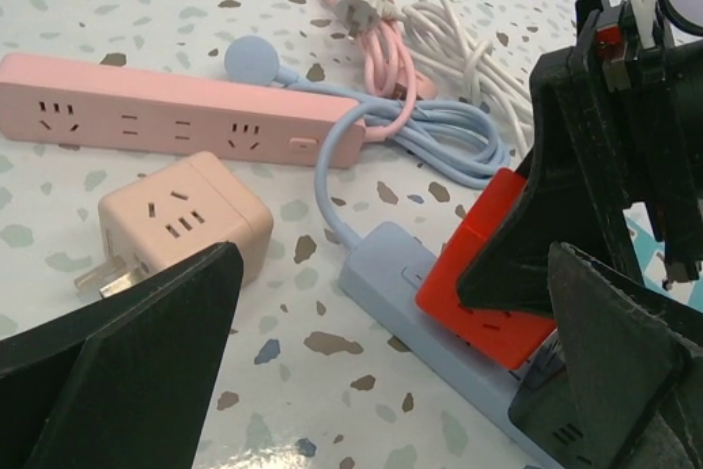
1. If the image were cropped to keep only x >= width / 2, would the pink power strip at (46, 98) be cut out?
yes
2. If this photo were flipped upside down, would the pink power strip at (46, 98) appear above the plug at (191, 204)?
no
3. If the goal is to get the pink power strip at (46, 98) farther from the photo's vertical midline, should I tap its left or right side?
right
